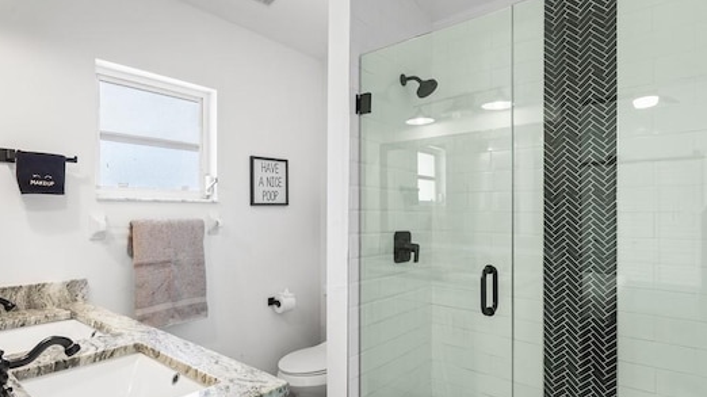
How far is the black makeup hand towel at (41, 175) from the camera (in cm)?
165.6
